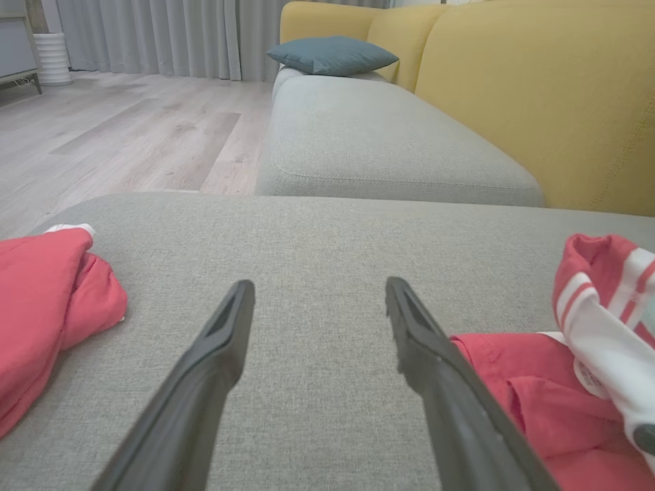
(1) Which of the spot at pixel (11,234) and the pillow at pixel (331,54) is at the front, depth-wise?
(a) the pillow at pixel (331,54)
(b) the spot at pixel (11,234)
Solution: b
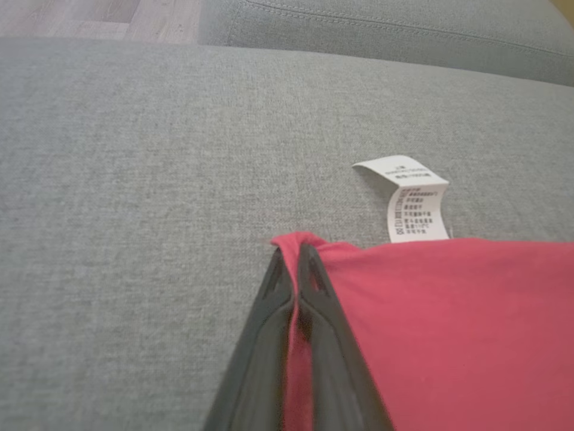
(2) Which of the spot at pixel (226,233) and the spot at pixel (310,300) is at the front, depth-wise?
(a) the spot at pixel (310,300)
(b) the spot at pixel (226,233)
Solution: a
